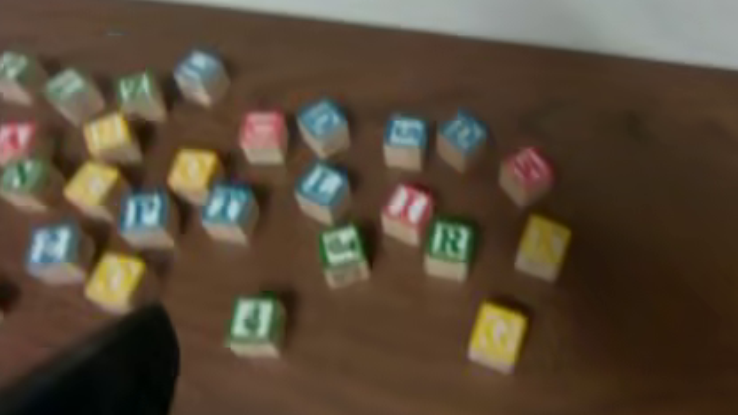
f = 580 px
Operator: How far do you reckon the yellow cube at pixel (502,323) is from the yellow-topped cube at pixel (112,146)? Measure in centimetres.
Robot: 33.0 cm
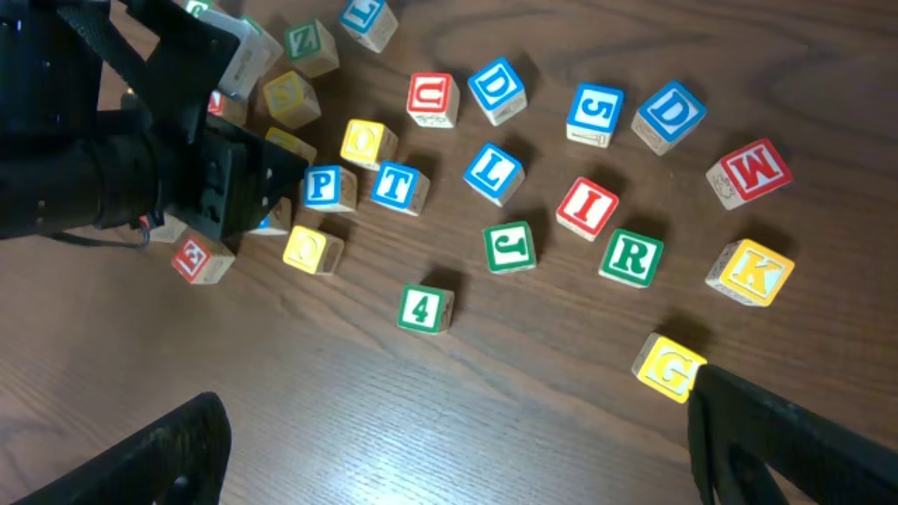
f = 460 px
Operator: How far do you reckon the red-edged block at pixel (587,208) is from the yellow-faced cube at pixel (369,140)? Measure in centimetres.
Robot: 16.3 cm
